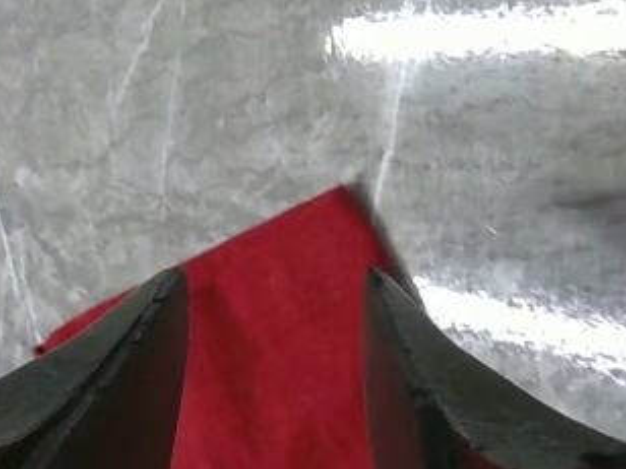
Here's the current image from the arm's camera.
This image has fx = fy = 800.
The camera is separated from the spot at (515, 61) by 159 millimeters.
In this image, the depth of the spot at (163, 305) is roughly 125 millimeters.
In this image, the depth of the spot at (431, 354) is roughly 102 millimeters.
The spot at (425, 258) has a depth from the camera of 186 millimeters.
